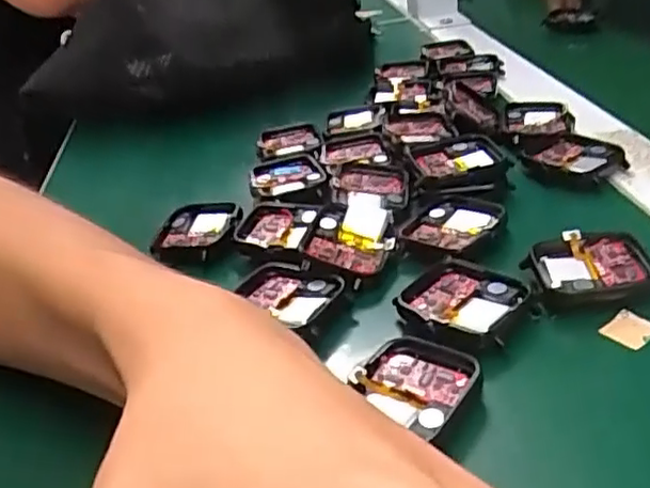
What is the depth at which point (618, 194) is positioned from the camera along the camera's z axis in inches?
12.25

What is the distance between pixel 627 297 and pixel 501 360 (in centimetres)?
5.2

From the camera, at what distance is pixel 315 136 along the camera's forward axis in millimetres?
407

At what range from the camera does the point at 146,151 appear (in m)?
0.523

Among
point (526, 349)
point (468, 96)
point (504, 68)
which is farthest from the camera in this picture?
point (504, 68)

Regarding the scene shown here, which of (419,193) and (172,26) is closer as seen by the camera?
(419,193)

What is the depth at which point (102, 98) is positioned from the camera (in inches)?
20.00

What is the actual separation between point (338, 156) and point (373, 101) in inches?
2.97

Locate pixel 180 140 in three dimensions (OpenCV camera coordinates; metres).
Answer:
(-0.104, -0.075, 0.511)

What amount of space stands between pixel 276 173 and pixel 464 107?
11.1 centimetres

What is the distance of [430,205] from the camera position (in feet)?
1.030

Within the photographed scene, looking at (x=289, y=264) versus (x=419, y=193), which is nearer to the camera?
(x=289, y=264)

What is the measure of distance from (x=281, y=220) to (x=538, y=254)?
0.119 m

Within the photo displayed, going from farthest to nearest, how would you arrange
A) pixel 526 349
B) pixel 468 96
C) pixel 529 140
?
pixel 468 96 → pixel 529 140 → pixel 526 349

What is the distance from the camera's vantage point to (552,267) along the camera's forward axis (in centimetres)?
26.6

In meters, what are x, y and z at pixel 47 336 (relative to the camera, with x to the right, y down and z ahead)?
(-0.085, 0.029, 0.219)

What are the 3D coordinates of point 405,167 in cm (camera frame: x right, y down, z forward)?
(4.0, -3.8, 34.3)

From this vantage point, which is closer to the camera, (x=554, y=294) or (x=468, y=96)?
(x=554, y=294)

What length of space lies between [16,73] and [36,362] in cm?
77.6

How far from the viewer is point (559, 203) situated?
317 millimetres

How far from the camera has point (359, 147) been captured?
385 mm

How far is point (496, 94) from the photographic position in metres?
0.430

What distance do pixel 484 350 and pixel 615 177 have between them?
5.48 inches
